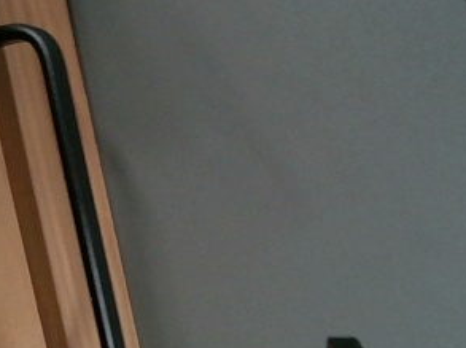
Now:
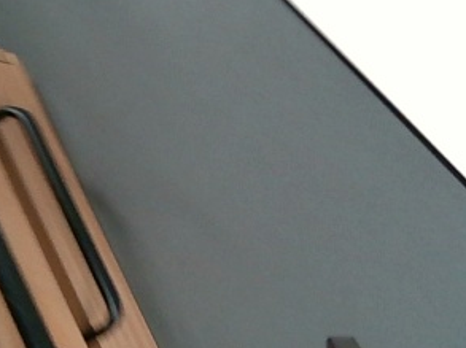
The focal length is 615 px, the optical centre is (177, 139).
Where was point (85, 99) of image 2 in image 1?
[132, 30]
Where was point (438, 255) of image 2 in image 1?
out of view
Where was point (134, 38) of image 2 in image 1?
out of view
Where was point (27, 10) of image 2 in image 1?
out of view
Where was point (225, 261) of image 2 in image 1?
[264, 296]
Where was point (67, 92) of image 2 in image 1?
[110, 14]
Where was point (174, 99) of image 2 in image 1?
[256, 64]
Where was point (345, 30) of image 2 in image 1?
out of view
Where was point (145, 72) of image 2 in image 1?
[226, 16]
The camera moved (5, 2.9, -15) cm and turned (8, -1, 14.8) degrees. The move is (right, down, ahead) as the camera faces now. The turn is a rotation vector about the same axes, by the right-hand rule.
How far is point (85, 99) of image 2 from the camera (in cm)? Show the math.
In image 1: (132, 30)
Lens distortion: small
With the camera's turn undone = (132, 30) rotated by (-8, 1, -14.8) degrees = (128, 130)
Parallax in x = 128 - 85 = 43 px
Pixels from centre = 128 - 177 = -49 px
Depth = (focal length · move right - pixels from centre · move ahead) / parallax = (615 · 5 - (-49) · (-15)) / 43 = (3075 - 735) / 43 = 2340 / 43 = 54.4 cm
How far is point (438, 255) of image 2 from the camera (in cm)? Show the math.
In image 1: out of view, so can't triangulate
Depth ≈ 47.6 cm
